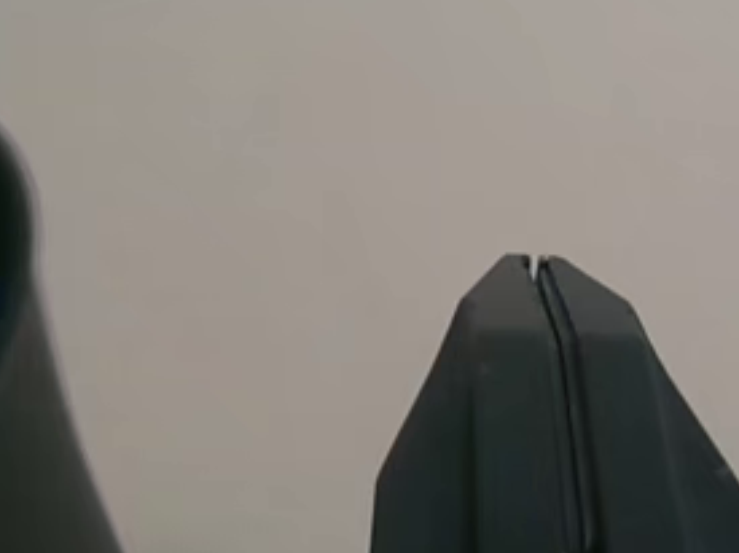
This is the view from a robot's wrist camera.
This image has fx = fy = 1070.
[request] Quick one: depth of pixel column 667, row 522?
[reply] ~8.3 centimetres
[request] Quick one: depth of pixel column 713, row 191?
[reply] ~26.8 centimetres
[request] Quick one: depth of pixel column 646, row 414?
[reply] ~9.4 centimetres
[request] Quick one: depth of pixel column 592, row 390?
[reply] ~9.7 centimetres
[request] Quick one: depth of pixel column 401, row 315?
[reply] ~25.1 centimetres
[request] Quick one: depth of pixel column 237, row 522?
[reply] ~21.8 centimetres
